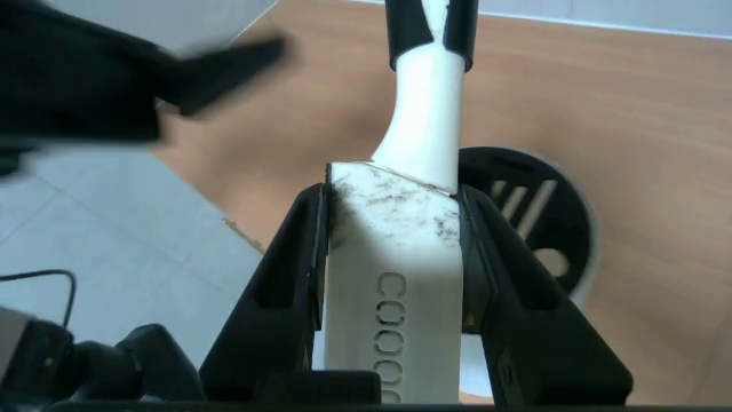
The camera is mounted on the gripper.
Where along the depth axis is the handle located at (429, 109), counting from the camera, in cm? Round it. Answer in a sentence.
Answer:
The camera is separated from the handle located at (429, 109) by 12cm.
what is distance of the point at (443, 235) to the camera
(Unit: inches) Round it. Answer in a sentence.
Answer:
The point at (443, 235) sits 5in from the camera.
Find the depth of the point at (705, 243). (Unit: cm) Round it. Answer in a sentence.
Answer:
From where the picture was taken, the point at (705, 243) is about 39cm away.
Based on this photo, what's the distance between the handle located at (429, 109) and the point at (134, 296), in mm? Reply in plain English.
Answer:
Straight-line distance, the handle located at (429, 109) to the point at (134, 296): 1271mm.
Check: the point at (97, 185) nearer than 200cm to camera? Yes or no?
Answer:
Yes.
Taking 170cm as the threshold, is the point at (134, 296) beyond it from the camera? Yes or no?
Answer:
No.
